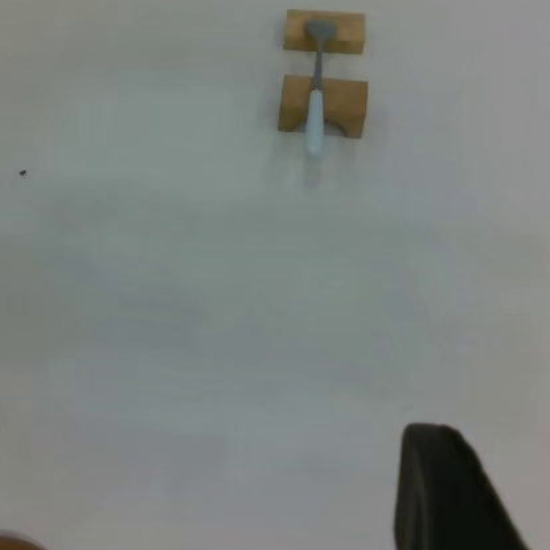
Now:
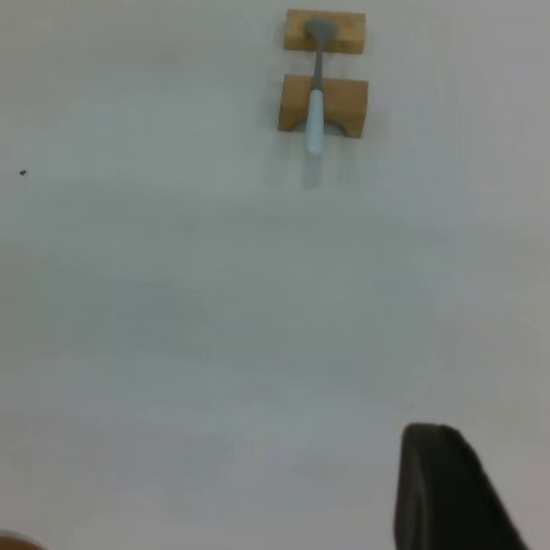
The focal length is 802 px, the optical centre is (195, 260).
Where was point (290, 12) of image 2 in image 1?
[290, 12]
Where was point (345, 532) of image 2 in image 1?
[345, 532]
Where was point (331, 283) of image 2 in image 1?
[330, 284]
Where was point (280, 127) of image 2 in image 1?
[280, 127]
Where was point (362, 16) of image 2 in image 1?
[362, 16]
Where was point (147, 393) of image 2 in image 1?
[147, 393]
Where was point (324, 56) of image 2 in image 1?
[324, 56]
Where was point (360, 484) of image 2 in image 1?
[359, 485]
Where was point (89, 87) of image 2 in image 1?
[89, 87]
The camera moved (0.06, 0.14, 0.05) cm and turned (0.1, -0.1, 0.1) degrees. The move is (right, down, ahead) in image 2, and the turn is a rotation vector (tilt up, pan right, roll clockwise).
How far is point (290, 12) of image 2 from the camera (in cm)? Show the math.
In image 1: (290, 12)
Lens distortion: small
Corrected for the turn = (290, 12) rotated by (-0.1, 0.1, -0.1) degrees = (291, 13)
Shift in x = 291 − 290 = 1 px, too small to triangulate
Depth by eye ≈ 63.3 cm
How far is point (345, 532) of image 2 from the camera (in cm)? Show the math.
In image 1: (345, 532)
Lens distortion: small
Corrected for the turn = (345, 532) rotated by (-0.1, 0.1, -0.1) degrees = (347, 533)
Shift in x = 347 − 345 = 2 px, too small to triangulate
Depth by eye ≈ 44.3 cm
